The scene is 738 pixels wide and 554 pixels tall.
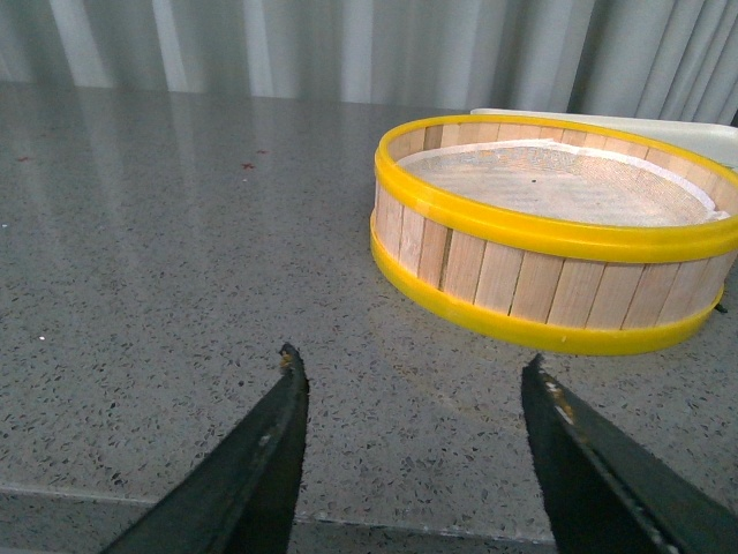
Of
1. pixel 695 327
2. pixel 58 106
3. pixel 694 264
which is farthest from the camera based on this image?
pixel 58 106

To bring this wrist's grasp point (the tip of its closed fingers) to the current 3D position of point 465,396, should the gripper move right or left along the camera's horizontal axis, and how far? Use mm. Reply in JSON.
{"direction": "right", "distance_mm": 33}

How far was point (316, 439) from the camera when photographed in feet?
0.581

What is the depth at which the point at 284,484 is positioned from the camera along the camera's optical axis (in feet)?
0.272

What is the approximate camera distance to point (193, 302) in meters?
0.250

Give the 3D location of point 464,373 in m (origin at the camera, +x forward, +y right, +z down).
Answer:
(0.212, 0.044, 0.041)

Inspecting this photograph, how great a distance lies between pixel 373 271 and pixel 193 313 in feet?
0.354

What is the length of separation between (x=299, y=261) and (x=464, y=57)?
547 millimetres

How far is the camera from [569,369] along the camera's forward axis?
219 millimetres

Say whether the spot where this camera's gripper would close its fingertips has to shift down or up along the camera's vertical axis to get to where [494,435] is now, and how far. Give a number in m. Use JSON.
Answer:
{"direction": "down", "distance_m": 0.039}

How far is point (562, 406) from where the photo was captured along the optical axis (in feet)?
0.270

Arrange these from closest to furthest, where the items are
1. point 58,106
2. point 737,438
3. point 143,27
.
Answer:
1. point 737,438
2. point 58,106
3. point 143,27

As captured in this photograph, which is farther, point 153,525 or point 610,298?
point 610,298

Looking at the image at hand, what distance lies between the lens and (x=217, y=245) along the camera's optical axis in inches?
12.15

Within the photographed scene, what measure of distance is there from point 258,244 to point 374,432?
17.3 cm

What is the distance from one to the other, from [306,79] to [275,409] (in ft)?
2.479

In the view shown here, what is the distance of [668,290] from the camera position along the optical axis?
0.213 meters

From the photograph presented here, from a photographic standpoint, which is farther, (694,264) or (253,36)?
(253,36)

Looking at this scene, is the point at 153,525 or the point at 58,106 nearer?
the point at 153,525

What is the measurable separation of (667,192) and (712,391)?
173 millimetres

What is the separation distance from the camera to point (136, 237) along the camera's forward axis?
313 mm

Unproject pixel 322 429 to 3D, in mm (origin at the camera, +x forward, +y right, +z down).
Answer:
(181, -18, 57)

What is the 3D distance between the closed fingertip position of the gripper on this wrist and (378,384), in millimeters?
105

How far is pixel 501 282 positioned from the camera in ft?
0.722

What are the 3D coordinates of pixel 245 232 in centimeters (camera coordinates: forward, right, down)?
(32.6, -8.7, -3.6)

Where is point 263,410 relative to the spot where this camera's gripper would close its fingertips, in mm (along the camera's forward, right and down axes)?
(-20, -28, 1)

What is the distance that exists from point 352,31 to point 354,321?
1.961 ft
